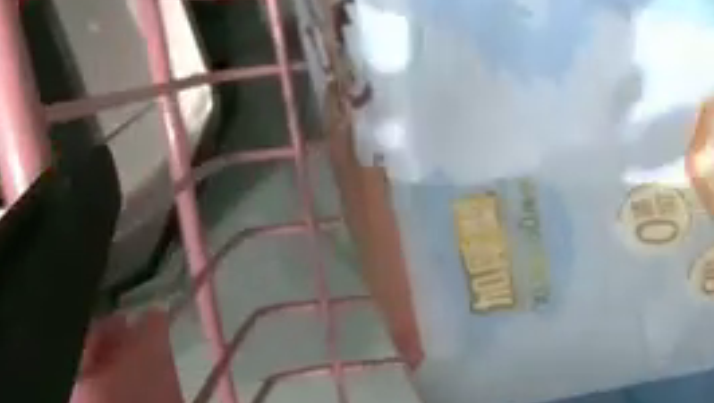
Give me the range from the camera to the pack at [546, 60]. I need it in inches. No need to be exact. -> approx. 5 in
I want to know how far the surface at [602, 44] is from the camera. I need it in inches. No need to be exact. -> approx. 5 in
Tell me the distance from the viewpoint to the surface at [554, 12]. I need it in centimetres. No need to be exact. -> approx. 12 cm
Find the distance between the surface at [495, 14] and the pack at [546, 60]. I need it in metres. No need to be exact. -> approx. 0.01 m
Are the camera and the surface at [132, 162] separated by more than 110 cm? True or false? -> false
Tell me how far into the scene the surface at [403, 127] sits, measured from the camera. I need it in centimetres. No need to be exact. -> approx. 12 cm
